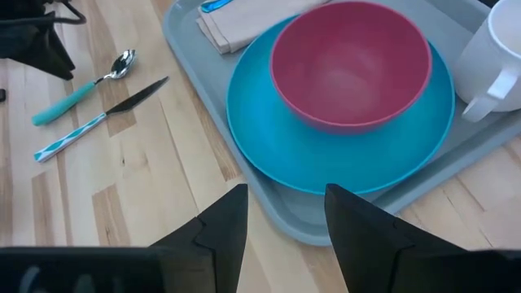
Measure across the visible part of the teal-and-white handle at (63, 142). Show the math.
True span ≈ 11.6 cm
Opposite edges: (36, 159), (106, 117)
Span in the image = √((106 - 36)² + (159 - 117)²) = 82 px
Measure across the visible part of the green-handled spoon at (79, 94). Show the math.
True span ≈ 19.1 cm
Opposite edges: (37, 125), (136, 55)
Span in the image = √((136 - 37)² + (125 - 55)²) = 121 px
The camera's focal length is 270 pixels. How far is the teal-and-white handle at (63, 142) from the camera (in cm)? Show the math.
Depth = focal length · true span / span in the image = 270 · 11.6 / 82 = 38.2 cm
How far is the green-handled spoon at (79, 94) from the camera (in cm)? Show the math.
Depth = focal length · true span / span in the image = 270 · 19.1 / 121 = 42.6 cm
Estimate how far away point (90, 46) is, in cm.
47.6
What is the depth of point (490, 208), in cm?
26.7
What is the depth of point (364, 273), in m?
0.074
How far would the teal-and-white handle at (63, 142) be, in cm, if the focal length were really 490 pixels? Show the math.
Depth = focal length · true span / span in the image = 490 · 11.6 / 82 = 69.3 cm
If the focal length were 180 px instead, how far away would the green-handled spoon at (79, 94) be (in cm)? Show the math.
Depth = focal length · true span / span in the image = 180 · 19.1 / 121 = 28.4 cm
